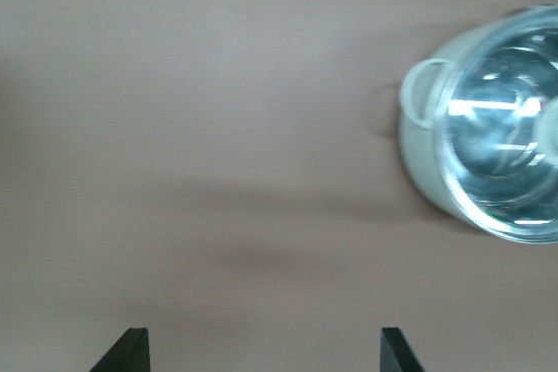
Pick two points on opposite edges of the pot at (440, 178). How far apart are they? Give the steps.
True span ~ 22.4 cm
Opposite edges: (504, 17), (504, 238)
Span in the image = 238 - 17 = 221 px
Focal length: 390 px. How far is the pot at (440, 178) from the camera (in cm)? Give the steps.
Depth = focal length * true span / span in the image = 390 * 22.4 / 221 = 39.5 cm
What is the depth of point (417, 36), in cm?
50.5
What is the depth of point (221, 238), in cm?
54.9
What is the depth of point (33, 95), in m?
0.505
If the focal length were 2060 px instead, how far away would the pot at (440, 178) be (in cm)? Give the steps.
Depth = focal length * true span / span in the image = 2060 * 22.4 / 221 = 208.8 cm
